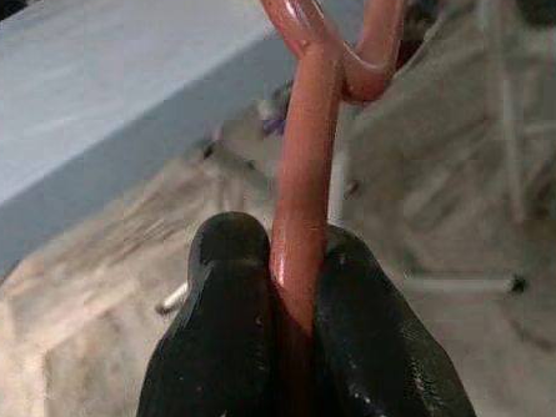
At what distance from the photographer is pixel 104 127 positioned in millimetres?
354

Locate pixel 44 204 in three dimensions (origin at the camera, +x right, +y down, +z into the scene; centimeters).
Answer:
(-15.8, -0.3, 33.5)

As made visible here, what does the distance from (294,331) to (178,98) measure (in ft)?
1.010

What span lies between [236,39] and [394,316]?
0.353 m

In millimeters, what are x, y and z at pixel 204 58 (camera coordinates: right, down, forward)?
(-56, -114, 384)

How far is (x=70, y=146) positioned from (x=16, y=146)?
0.250 ft

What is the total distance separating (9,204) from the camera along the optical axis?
32.7cm

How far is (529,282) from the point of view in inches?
39.45

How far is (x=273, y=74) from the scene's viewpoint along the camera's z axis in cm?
37.5

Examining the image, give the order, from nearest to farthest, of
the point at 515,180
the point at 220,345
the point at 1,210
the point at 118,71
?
the point at 220,345 < the point at 1,210 < the point at 118,71 < the point at 515,180

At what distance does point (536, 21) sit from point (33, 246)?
0.884 meters

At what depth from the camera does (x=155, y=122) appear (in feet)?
1.159

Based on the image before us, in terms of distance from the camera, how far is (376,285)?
7.2 cm

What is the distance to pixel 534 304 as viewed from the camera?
3.168 ft

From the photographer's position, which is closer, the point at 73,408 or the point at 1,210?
the point at 1,210

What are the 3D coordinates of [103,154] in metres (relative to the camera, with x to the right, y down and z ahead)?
(-0.121, -0.037, 0.343)

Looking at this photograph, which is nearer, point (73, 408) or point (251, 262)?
point (251, 262)

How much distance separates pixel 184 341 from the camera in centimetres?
6.1

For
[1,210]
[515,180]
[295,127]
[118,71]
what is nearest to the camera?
[295,127]

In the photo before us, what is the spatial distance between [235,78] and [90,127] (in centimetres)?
11.2

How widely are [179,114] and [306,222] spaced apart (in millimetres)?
297

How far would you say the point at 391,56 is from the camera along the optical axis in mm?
111
